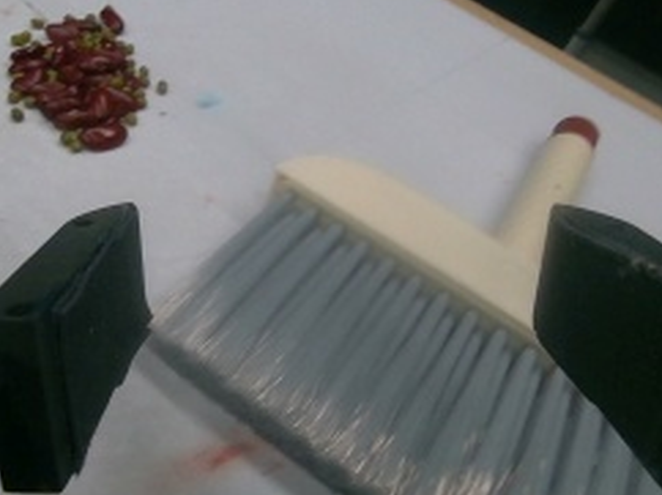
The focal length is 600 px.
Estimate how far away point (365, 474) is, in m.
0.143
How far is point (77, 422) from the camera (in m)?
0.071
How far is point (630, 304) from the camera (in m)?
0.077
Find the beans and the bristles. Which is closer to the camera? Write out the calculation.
Beans: pixel (75, 83), depth ≈ 21.8 cm
Bristles: pixel (400, 307), depth ≈ 18.0 cm
Compare the depths: 18.0 < 21.8
Answer: bristles
